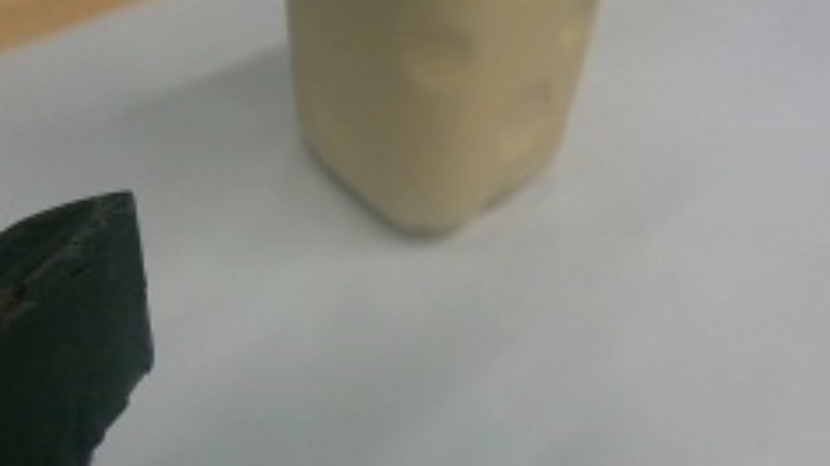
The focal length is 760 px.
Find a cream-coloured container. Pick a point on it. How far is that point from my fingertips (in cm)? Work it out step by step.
Where the fingertips would meet: pixel (519, 210), depth ≈ 11.2 cm
Cream-coloured container: pixel (439, 43), depth ≈ 20.8 cm
Forward = object depth - fingertip depth = 20.8 - 11.2 = 9.6 cm
Right of the fingertips ≈ -1.3 cm
Down from the fingertips ≈ -4.4 cm
Straight-line distance = sqrt(forward^2 + right^2 + down^2) = sqrt(9.6^2 + (-1.3)^2 + (-4.4)^2) = 10.6 cm
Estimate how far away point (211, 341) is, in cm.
23.9
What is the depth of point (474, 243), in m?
0.28
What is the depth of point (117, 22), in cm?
34.6
